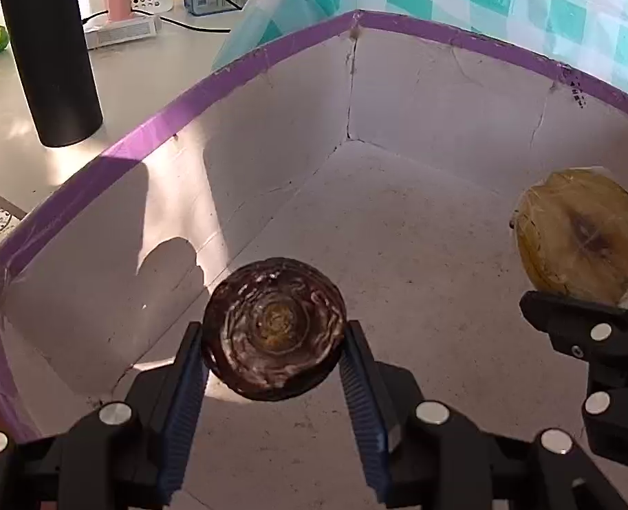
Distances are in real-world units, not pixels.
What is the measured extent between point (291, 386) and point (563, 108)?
0.277 metres

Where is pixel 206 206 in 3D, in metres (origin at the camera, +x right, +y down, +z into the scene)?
(-0.059, -0.027, 0.228)

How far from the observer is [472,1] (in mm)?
458

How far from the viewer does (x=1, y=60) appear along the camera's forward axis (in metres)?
0.499

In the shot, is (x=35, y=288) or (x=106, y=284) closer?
(x=35, y=288)

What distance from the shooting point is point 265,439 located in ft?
0.632

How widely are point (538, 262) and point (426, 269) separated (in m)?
0.124

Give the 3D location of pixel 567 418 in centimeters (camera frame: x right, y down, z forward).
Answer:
(14.7, 9.5, 19.9)

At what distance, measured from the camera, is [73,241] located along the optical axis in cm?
14.7

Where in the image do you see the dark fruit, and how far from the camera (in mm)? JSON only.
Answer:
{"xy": [275, 339], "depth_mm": 109}

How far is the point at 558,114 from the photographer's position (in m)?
0.262

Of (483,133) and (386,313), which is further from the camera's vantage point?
(483,133)

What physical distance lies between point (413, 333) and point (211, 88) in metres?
0.173

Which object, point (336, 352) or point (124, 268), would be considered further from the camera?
point (124, 268)

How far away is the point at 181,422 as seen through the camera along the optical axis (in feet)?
0.270

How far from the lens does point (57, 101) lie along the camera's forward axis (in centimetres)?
29.2

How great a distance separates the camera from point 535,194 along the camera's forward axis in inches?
6.04

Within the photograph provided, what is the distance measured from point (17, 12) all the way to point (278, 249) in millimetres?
274
